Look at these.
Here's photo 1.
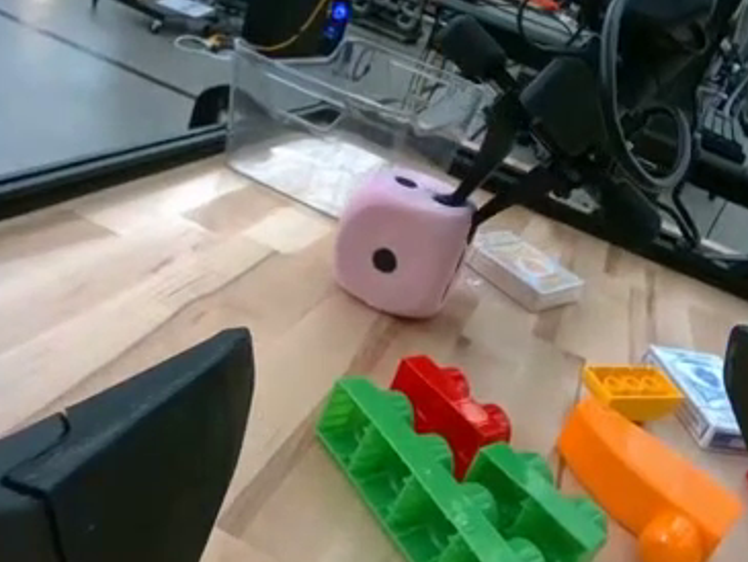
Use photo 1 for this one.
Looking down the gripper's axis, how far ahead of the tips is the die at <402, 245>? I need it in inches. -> 12.0 inches
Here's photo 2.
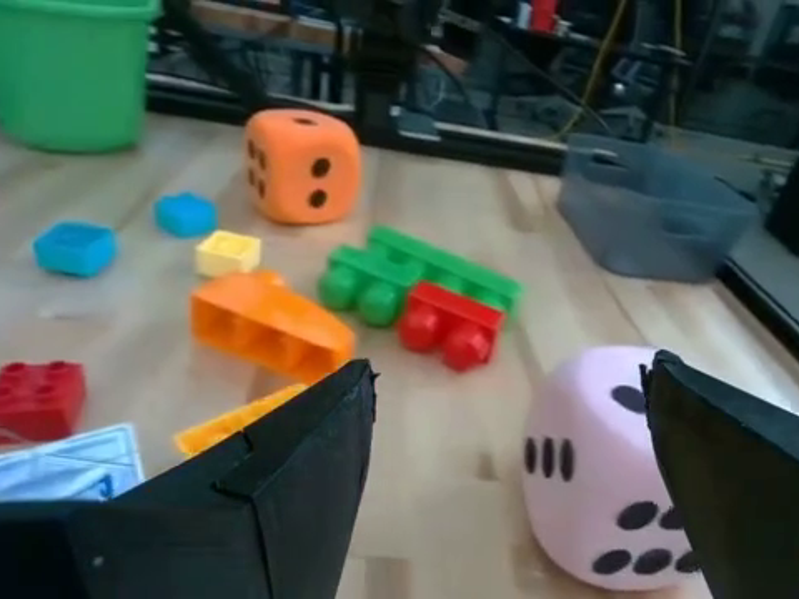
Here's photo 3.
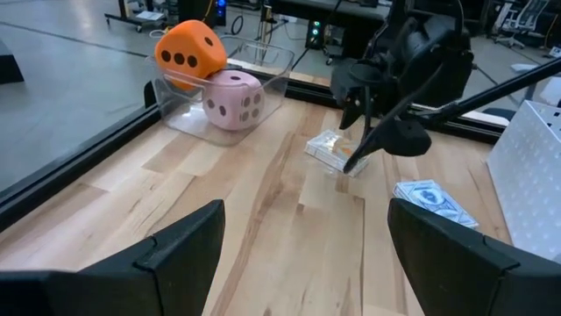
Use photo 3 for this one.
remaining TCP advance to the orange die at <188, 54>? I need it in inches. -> 13.9 inches
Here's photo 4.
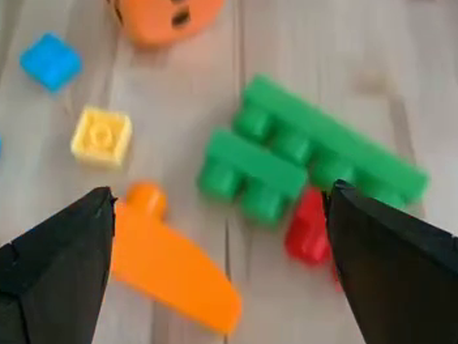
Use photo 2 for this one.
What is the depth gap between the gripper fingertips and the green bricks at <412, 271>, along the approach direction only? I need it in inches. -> 10.2 inches
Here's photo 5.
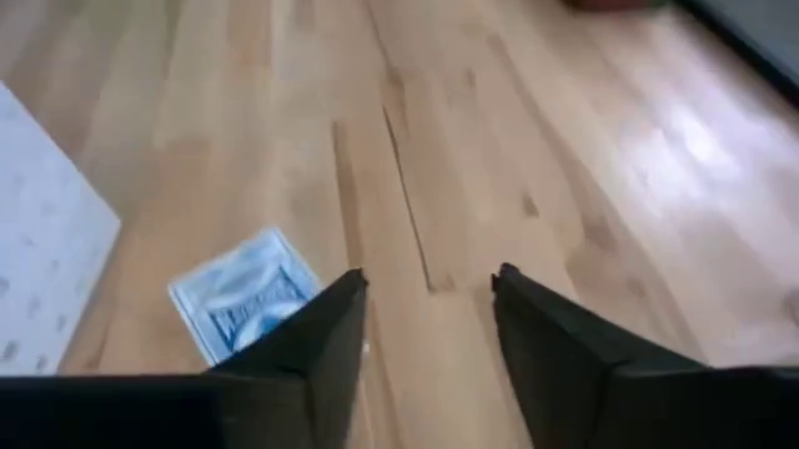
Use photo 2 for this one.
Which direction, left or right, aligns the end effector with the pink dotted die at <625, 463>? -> right
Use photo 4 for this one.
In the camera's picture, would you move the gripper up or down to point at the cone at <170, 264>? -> down
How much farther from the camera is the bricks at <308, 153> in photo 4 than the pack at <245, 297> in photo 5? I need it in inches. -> 2.4 inches
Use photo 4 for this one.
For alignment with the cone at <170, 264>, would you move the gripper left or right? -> left
